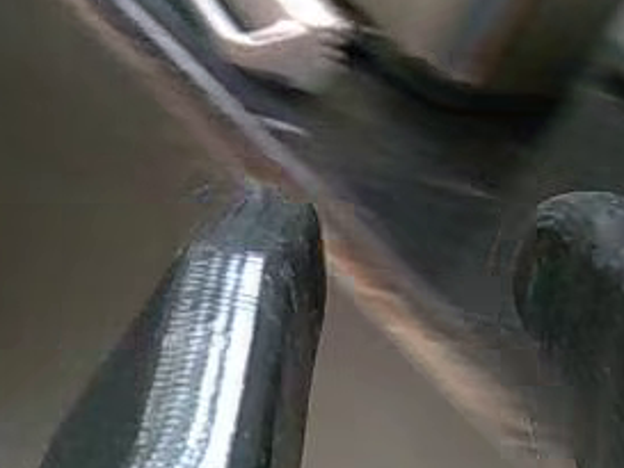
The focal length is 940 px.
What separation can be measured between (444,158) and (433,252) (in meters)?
0.059

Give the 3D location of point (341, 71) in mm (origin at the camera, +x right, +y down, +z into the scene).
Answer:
(11, -57, 319)

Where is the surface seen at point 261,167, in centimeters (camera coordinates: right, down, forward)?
(-1.4, -1.9, 25.9)

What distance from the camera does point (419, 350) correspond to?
0.756ft

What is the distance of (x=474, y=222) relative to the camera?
0.916 ft

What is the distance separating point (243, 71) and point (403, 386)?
114 mm

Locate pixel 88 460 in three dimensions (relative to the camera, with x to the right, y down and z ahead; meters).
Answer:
(-0.014, 0.015, 0.061)

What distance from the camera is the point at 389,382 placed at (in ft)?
0.777

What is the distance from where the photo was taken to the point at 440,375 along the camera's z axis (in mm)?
227

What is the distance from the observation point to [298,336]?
0.077 metres

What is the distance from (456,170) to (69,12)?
0.136 metres

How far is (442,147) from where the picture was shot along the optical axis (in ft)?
1.020

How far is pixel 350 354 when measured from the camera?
0.799 feet

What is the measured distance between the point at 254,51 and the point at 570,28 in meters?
0.138

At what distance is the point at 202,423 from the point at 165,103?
0.223 meters

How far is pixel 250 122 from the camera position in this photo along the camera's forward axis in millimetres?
269

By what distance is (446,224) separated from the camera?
27.1cm
